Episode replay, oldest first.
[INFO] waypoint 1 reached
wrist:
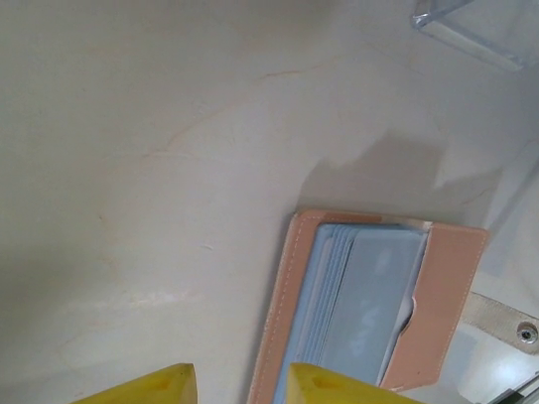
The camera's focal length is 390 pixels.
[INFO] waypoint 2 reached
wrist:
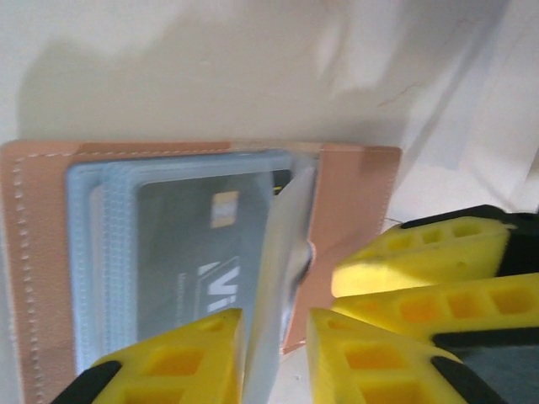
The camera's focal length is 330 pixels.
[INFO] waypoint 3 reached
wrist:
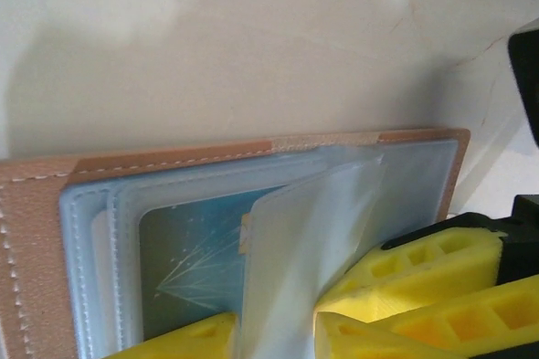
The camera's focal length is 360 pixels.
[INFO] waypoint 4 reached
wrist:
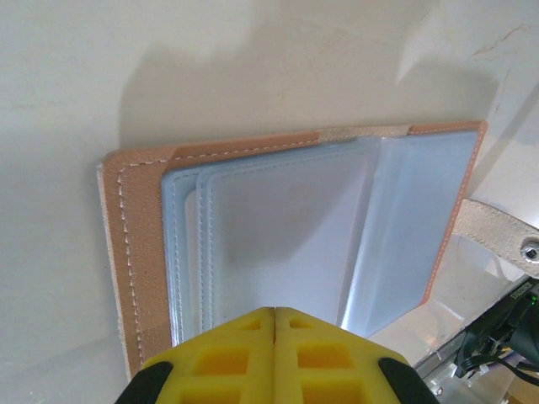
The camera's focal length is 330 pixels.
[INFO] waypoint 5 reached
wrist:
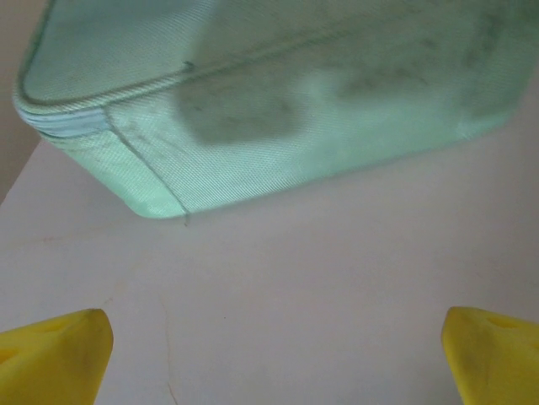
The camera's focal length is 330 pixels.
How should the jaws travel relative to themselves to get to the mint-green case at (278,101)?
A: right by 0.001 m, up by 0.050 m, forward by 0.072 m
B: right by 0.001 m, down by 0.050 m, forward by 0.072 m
A
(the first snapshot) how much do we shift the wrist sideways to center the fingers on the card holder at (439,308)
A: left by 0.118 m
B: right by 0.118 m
B
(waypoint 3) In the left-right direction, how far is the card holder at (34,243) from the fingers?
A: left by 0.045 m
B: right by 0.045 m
A
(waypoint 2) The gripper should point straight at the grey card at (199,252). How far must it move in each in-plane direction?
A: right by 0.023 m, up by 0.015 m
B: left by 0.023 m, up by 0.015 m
B
